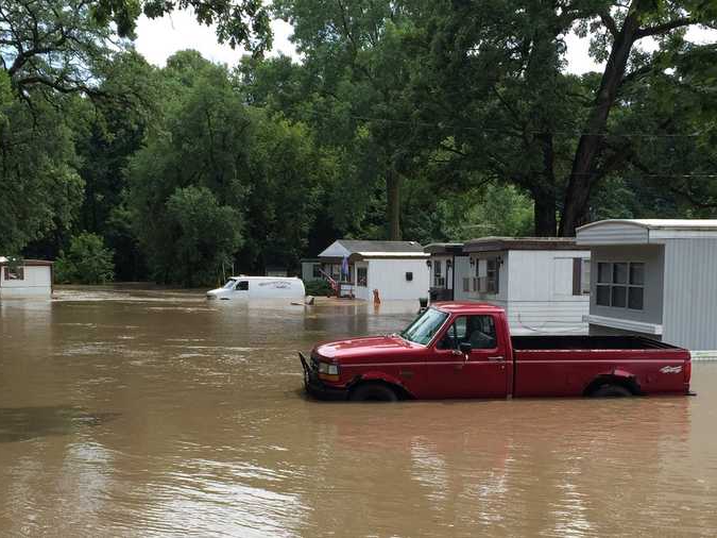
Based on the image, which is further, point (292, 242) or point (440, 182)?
point (292, 242)

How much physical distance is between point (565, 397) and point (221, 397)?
563 cm

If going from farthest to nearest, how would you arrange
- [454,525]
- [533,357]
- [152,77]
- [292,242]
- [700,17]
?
[292,242] → [152,77] → [533,357] → [700,17] → [454,525]

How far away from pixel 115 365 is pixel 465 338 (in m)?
8.74

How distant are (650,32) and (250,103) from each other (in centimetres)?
5142

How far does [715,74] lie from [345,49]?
175 ft

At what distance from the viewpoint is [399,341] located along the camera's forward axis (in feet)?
41.9

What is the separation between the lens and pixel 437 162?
1444 inches

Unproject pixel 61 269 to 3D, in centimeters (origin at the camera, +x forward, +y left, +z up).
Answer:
(7394, 2660, -5)

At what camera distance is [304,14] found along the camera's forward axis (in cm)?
6175

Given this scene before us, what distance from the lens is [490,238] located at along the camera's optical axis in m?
27.7

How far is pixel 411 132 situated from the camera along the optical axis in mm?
33661

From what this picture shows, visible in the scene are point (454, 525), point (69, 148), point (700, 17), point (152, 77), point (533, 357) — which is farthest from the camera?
point (69, 148)

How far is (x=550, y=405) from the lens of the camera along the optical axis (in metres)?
12.4

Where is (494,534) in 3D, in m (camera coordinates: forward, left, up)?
(6.84, -1.15, -2.24)

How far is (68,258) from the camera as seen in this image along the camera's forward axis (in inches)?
2963

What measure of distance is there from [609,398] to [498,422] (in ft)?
8.26

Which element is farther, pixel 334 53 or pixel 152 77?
pixel 334 53

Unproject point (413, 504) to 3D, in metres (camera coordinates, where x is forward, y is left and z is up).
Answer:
(7.61, -0.52, -2.20)

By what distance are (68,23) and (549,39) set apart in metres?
18.6

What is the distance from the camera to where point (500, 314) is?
1245cm

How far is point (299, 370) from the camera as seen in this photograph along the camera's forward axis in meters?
17.0

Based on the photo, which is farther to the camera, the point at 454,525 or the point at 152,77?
the point at 152,77
